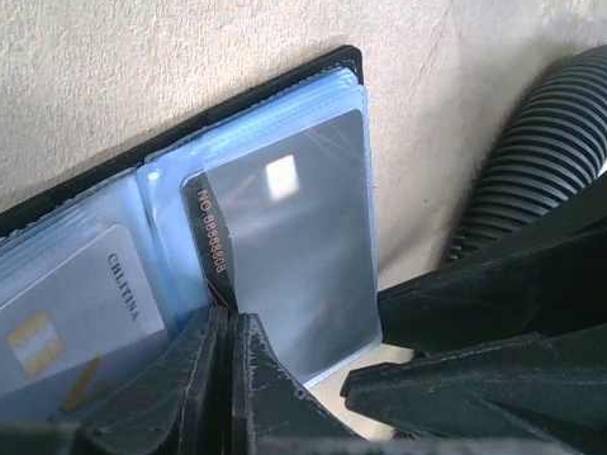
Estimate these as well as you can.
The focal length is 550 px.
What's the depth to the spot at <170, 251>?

About 12.7 cm from the camera.

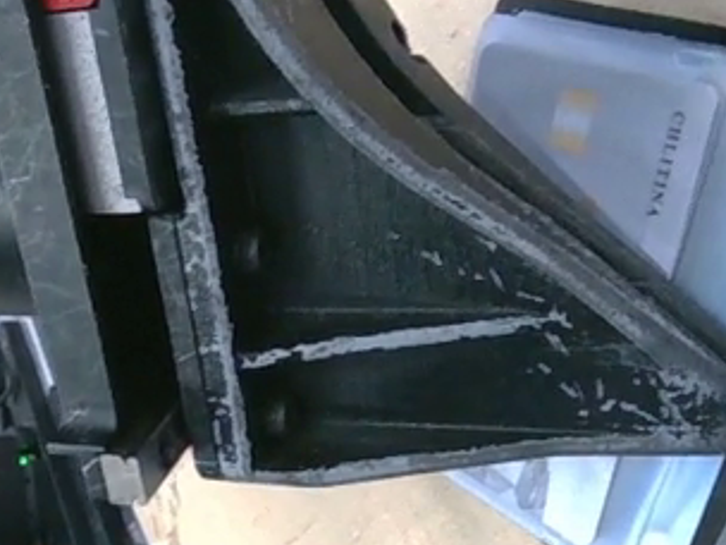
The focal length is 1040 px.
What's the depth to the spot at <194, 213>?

About 15.2 cm from the camera.

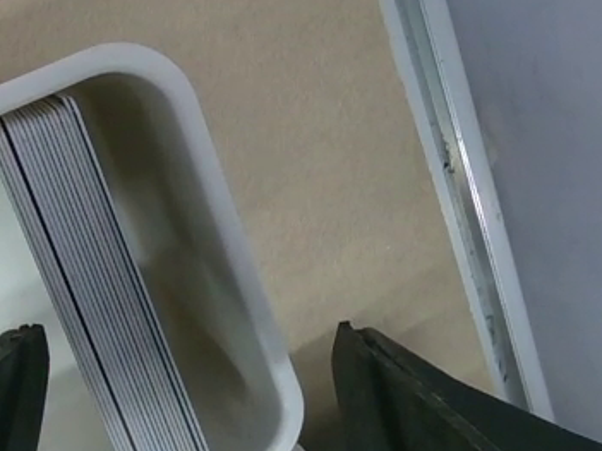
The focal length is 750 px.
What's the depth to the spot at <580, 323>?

About 30.2 cm from the camera.

